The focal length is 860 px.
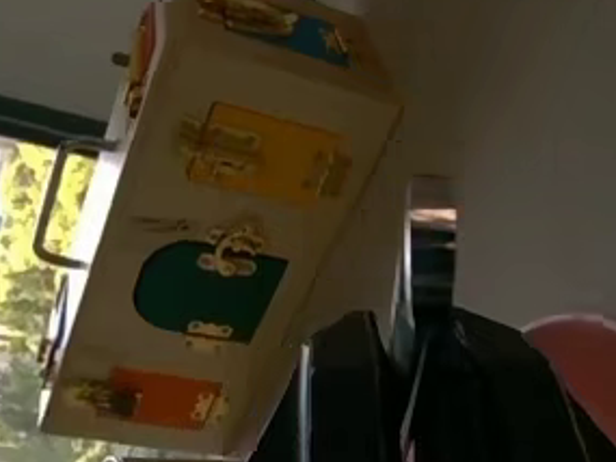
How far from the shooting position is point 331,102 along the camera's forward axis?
438 millimetres

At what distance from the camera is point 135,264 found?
47.6cm

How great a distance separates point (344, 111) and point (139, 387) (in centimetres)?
22.6

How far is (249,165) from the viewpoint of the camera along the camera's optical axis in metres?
0.448

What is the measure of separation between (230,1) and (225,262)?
0.146 metres

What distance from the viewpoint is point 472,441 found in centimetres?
7.2

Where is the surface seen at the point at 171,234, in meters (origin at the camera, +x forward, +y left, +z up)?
(0.468, 0.074, -0.002)

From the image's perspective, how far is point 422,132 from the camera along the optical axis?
415mm

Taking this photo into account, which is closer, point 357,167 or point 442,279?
point 442,279

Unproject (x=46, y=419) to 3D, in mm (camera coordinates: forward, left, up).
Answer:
(545, 167, -122)

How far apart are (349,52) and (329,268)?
0.121 metres

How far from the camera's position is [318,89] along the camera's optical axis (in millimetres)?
433

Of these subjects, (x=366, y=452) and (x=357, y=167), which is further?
(x=357, y=167)

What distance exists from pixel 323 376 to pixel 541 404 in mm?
20

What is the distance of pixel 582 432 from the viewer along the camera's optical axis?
7.2 cm

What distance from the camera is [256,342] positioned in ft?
1.740

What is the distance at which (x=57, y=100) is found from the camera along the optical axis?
2.862 ft

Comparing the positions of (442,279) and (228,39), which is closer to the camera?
(442,279)

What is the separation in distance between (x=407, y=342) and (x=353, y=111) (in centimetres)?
36.7

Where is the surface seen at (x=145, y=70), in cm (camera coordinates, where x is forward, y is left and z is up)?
(43.9, 8.3, 8.2)

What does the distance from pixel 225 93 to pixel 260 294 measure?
13.3cm
